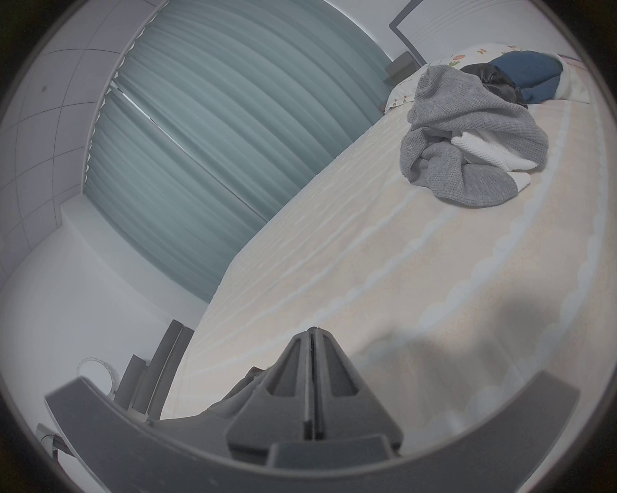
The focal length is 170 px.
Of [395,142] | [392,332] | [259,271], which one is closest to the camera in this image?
[392,332]

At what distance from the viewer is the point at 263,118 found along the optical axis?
103.7 cm

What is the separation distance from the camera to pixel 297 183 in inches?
52.20

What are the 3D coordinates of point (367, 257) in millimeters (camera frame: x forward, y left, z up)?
(215, -79, -14)

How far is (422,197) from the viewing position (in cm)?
20.1

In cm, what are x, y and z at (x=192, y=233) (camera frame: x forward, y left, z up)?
(154.2, 121.9, 13.7)

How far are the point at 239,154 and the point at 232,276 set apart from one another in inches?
37.98

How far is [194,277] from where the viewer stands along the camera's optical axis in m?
1.858

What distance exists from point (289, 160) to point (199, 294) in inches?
81.17

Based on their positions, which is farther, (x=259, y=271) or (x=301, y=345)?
(x=259, y=271)

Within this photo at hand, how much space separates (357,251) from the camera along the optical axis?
23.9cm

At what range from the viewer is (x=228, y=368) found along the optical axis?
0.274m

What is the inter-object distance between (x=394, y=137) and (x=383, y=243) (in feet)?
1.415

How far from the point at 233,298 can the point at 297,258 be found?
351mm

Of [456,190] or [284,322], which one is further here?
[284,322]

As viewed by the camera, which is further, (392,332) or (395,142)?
(395,142)

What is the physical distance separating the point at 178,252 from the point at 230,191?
1.061m

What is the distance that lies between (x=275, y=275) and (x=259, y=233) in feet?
2.545

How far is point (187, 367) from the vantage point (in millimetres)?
469

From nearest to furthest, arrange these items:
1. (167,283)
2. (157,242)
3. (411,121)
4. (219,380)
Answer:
(411,121) → (219,380) → (157,242) → (167,283)

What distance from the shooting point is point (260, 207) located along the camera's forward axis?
1429 mm

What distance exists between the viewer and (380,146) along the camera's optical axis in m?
0.460

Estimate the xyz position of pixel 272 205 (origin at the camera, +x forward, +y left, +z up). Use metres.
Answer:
(1.426, 0.309, 0.362)
